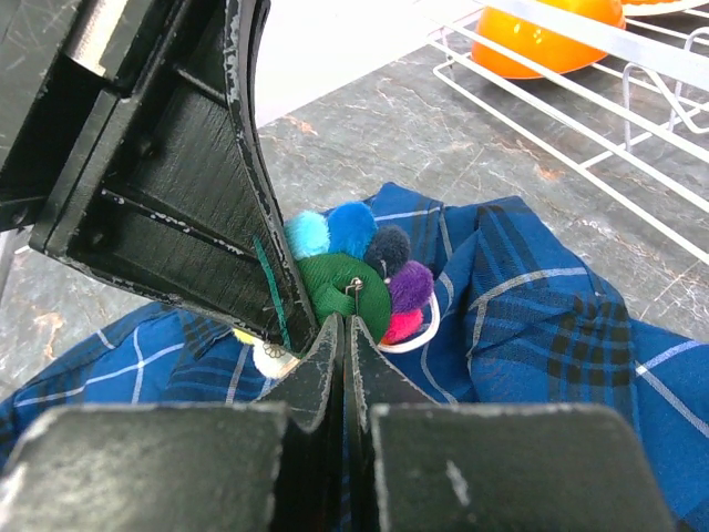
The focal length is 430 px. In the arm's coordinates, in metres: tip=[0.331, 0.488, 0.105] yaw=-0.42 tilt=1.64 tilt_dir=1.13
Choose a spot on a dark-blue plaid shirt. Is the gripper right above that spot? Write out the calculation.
Dark-blue plaid shirt: pixel (535, 331)
Where the gripper would land: (392, 431)
Gap right in the picture ≈ 0.071 m
Gap up in the picture ≈ 0.018 m
Picture right, in the arm's axes = (cos(yaw), sin(yaw)) = (cos(-0.42), sin(-0.42)) = (0.913, -0.408)
Picture up, in the arm's axes = (-sin(yaw), cos(yaw)) = (0.408, 0.913)
Move = gap right × picture right + gap up × picture up = 0.071 × (0.913, -0.408) + 0.018 × (0.408, 0.913) = (0.072, -0.013) m
New position = tip + move = (0.331, 0.488) + (0.072, -0.013) = (0.403, 0.475) m
Length of the move = √(0.072² + (-0.013)²) = 0.073 m
Lined up (within 0.02 m)? 0.073 ≥ 0.02, so no
